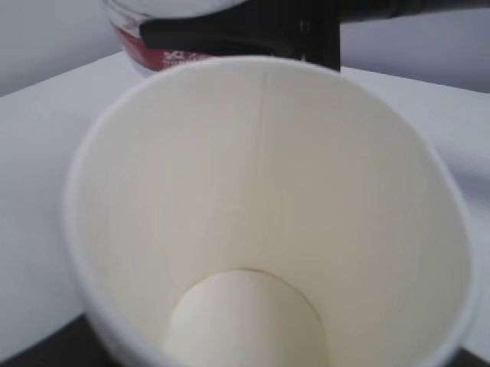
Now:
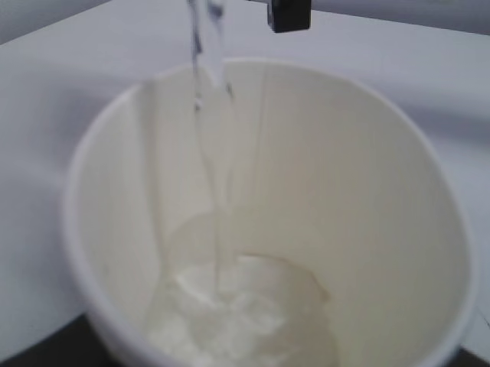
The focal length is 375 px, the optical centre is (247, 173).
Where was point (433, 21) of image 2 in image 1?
[419, 79]
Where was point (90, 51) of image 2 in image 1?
[107, 98]
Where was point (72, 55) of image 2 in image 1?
[90, 101]
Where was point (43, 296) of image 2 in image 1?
[59, 319]
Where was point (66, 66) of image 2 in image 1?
[84, 110]
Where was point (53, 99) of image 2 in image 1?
[72, 141]
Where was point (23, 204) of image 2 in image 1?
[44, 236]
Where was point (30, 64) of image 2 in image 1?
[52, 108]
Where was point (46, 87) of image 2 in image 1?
[66, 130]
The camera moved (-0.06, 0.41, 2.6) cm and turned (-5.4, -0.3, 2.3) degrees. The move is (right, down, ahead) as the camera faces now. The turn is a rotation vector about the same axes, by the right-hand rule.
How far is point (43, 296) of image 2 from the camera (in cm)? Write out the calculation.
Same point in image 1: (59, 319)
Lens distortion: small
With the camera's turn undone = (59, 319) rotated by (5.4, 0.3, -2.3) degrees = (73, 286)
Parallax in x = 73 - 43 = 30 px
Pixels from centre = 73 - 247 = -174 px
Depth = (focal length · move right - pixels from centre · move ahead) / parallax = (375 · (-0.06) - (-174) · 2.6) / 30 = (-22.5 - (-452.4)) / 30 = 429.9 / 30 = 14.3 cm
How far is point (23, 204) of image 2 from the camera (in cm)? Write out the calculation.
Same point in image 1: (44, 236)
Lens distortion: small
With the camera's turn undone = (44, 236) rotated by (5.4, 0.3, -2.3) degrees = (51, 208)
Parallax in x = 51 - 23 = 28 px
Pixels from centre = 51 - 247 = -196 px
Depth = (focal length · move right - pixels from centre · move ahead) / parallax = (375 · (-0.06) - (-196) · 2.6) / 28 = (-22.5 - (-509.6)) / 28 = 487.1 / 28 = 17.4 cm
